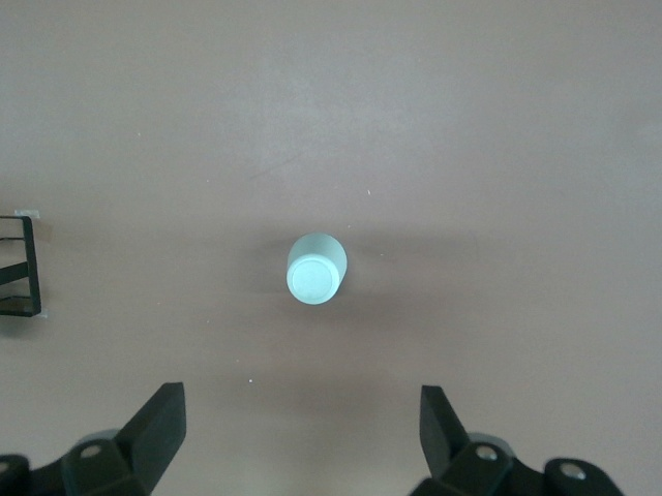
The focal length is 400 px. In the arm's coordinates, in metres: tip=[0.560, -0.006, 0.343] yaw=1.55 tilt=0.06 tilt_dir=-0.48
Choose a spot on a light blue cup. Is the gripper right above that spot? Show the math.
Light blue cup: at (318, 258)
Where the gripper would land: (327, 264)
Error right in the image ≈ -0.010 m
Error up in the image ≈ 0.006 m
Image right, in the arm's axes = (cos(yaw), sin(yaw)) = (cos(1.55), sin(1.55)) = (0.021, 1.000)
Image up, in the arm's axes = (-sin(yaw), cos(yaw)) = (-1.000, 0.021)
Move = error right × image right + error up × image up = -0.010 × (0.021, 1.000) + 0.006 × (-1.000, 0.021) = (-0.006, -0.010) m
New position = tip + move = (0.560, -0.006) + (-0.006, -0.010) = (0.554, -0.016) m
Distance to move = √((-0.006)² + (-0.010)²) = 0.012 m
Lined up (within 0.02 m)? 0.012 < 0.02, so yes
